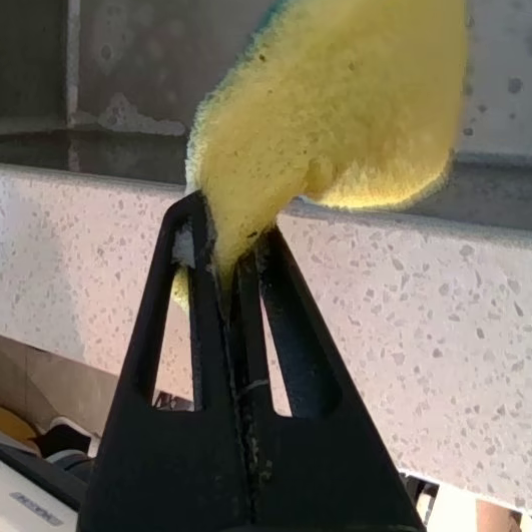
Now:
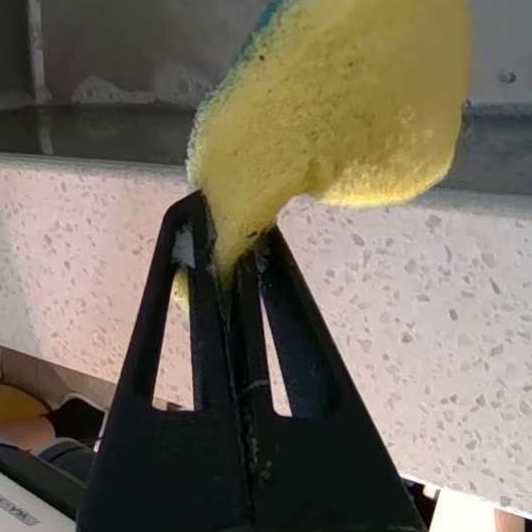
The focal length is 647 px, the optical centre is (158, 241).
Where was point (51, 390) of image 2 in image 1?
[38, 413]
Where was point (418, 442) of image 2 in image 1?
[442, 447]
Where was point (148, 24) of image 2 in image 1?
[182, 62]
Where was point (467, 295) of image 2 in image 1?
[493, 316]
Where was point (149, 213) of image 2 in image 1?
hidden
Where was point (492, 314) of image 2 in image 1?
[515, 333]
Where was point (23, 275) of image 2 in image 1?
[72, 284]
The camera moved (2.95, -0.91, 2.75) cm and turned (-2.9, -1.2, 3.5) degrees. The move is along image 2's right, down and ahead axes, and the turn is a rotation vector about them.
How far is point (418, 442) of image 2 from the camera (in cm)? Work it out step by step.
Match in image 1: (442, 447)
Lens distortion: small
Without the rotation = (442, 447) rotated by (2.9, 1.2, -3.5) degrees = (465, 395)
Shift in x = 465 - 418 = 47 px
Pixels from centre = 465 - 158 = 307 px
Depth = (focal length * move right - pixels from centre * move ahead) / shift = (647 * 2.95 - 307 * 2.75) / 47 = (1908.65 - 844.25) / 47 = 1064.4 / 47 = 22.6 cm
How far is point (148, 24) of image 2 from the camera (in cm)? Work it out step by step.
Match in image 1: (182, 62)
Lens distortion: small
Without the rotation = (182, 62) rotated by (2.9, 1.2, -3.5) degrees = (184, 24)
Shift in x = 184 - 148 = 36 px
Pixels from centre = 184 - 158 = 26 px
Depth = (focal length * move right - pixels from centre * move ahead) / shift = (647 * 2.95 - 26 * 2.75) / 36 = (1908.65 - 71.5) / 36 = 1837.15 / 36 = 51.0 cm
